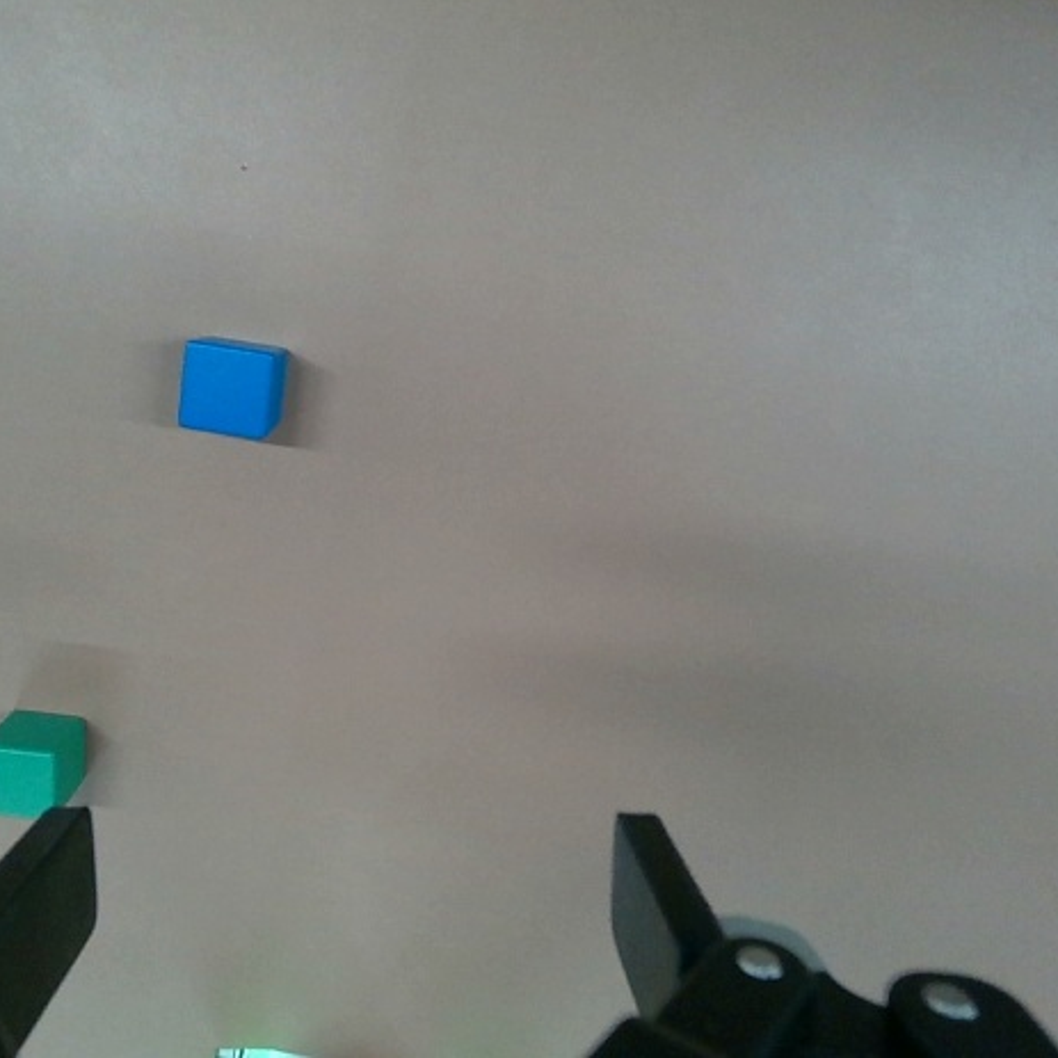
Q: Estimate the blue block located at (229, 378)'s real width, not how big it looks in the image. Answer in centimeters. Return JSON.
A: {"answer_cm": 5.5}
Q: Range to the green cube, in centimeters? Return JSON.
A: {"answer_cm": 55.4}
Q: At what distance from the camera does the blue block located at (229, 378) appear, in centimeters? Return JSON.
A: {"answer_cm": 48.7}
